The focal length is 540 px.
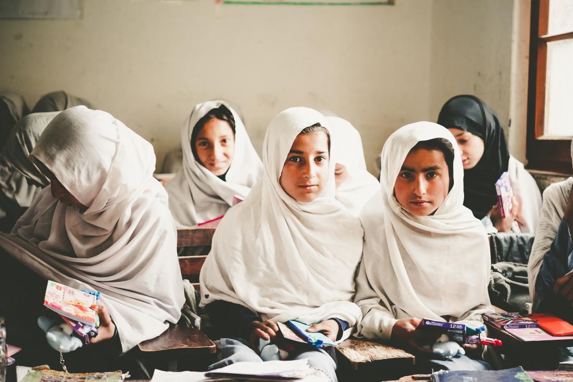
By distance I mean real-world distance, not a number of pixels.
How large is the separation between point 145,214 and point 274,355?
0.78 m

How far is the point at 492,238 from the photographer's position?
8.87 ft

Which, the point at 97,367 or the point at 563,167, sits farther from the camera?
the point at 563,167

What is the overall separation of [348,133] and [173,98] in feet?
5.76

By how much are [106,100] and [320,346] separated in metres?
3.46

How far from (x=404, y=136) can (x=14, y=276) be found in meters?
1.67

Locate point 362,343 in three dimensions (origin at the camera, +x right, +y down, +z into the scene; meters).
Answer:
(0.30, 0.59, 2.09)

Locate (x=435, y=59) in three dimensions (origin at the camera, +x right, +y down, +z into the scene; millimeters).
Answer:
(1334, -1180, 4812)

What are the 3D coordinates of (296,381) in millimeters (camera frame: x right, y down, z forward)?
(30, 586, 1650)

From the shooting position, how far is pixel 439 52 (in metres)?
4.72

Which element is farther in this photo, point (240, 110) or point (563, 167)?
point (240, 110)

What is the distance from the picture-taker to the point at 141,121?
15.4 feet

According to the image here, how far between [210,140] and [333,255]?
1780 millimetres

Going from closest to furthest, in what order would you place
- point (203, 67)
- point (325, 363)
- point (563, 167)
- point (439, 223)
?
point (325, 363) → point (439, 223) → point (563, 167) → point (203, 67)

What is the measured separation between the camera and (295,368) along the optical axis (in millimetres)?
1714

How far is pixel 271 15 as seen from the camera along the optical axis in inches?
186

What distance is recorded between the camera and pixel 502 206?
3012 mm

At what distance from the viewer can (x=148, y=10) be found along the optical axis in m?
4.61

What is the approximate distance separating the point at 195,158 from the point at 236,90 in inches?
45.7

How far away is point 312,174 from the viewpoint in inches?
88.8

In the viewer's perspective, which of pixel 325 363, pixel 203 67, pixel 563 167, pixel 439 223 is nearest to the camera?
pixel 325 363

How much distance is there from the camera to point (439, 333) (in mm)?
1957

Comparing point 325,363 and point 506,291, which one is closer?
point 325,363
